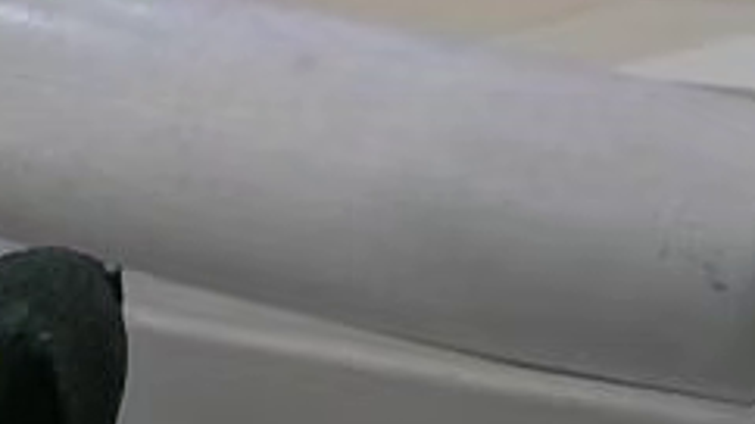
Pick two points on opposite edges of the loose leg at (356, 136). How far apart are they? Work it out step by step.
True size ≈ 3.1 cm
Opposite edges: (316, 315), (380, 29)
Size in the image = √((380 − 316)² + (315 − 29)²) = 293 px
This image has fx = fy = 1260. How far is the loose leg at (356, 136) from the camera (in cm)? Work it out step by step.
Depth = focal length × true size ÷ size in the image = 1260 × 3.1 ÷ 293 = 13.3 cm
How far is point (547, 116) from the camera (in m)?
0.123
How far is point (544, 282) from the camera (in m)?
0.118
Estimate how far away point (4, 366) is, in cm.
7.6
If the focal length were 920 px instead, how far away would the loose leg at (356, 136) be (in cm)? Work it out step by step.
Depth = focal length × true size ÷ size in the image = 920 × 3.1 ÷ 293 = 9.7 cm
